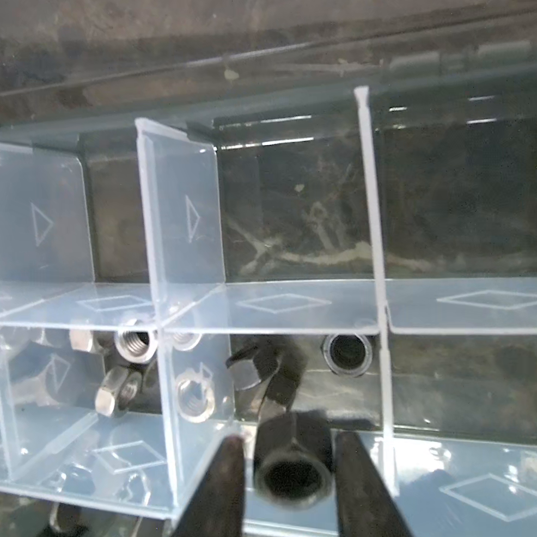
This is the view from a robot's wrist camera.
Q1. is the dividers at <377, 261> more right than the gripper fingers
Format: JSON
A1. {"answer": true}

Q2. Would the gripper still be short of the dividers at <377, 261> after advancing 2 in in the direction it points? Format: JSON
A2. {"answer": false}

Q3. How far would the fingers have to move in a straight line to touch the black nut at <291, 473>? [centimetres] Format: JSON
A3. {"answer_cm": 0.6}

